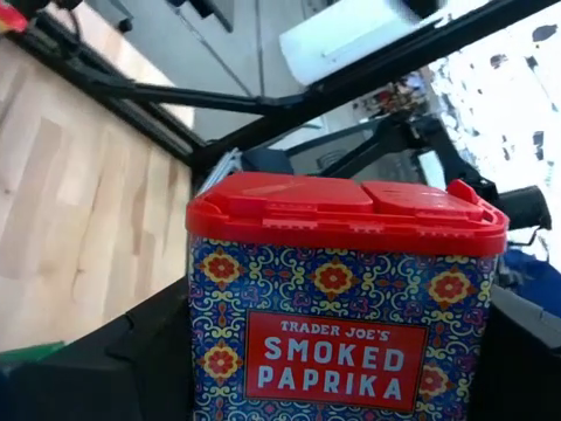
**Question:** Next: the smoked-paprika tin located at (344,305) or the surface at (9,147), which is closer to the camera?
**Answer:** the smoked-paprika tin located at (344,305)

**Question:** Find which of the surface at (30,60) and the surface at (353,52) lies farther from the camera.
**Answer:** the surface at (353,52)

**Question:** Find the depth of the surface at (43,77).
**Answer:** about 510 millimetres

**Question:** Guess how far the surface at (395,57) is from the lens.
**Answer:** about 568 millimetres

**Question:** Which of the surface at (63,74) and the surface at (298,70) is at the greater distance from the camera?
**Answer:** the surface at (298,70)

